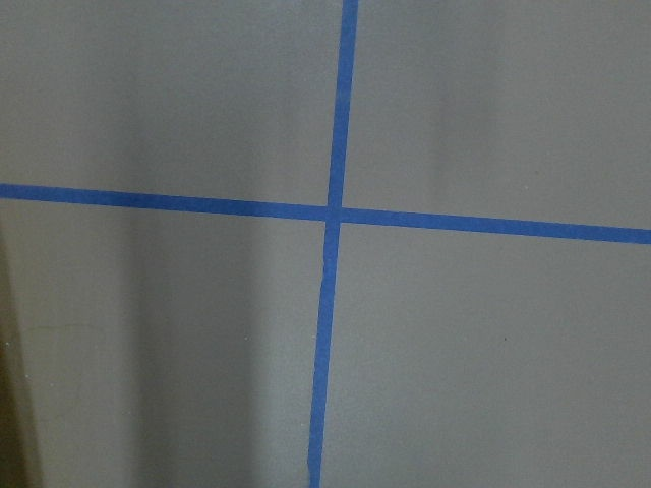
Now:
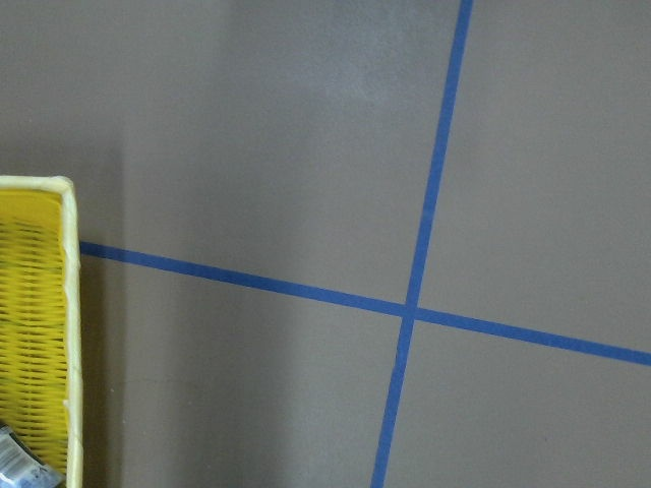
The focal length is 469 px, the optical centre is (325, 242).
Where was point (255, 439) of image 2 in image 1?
[178, 378]
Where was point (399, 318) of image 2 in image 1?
[322, 223]
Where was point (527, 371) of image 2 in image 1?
[477, 266]
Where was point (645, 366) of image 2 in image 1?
[615, 245]
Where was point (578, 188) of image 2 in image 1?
[521, 40]
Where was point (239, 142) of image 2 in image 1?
[102, 34]
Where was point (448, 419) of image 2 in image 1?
[391, 330]
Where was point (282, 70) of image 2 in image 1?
out of view
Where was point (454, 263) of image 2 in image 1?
[380, 151]
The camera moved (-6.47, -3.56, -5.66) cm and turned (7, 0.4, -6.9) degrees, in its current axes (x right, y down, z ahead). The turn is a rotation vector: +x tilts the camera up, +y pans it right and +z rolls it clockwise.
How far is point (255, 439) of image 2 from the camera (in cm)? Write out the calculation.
Same point in image 1: (178, 378)
Lens distortion: small
Corrected for the turn = (178, 378) rotated by (-7, -0.4, 6.9) degrees = (149, 423)
Parallax in x = 149 − 255 = -106 px
Pixels from centre = 149 − 325 = -176 px
Depth = (focal length × move right − pixels from centre × move ahead) / parallax = (469 × (-6.47) − (-176) × (-5.66)) / (-106) = (-3034.43 − 996.16) / (-106) = -4030.59 / (-106) = 38.0 cm
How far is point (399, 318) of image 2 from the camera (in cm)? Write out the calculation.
Same point in image 1: (322, 223)
Lens distortion: small
Corrected for the turn = (322, 223) rotated by (-7, -0.4, 6.9) degrees = (318, 280)
Parallax in x = 318 − 399 = -81 px
Pixels from centre = 318 − 325 = -7 px
Depth = (focal length × move right − pixels from centre × move ahead) / parallax = (469 × (-6.47) − (-7) × (-5.66)) / (-81) = (-3034.43 − 39.62) / (-81) = -3074.05 / (-81) = 38.0 cm
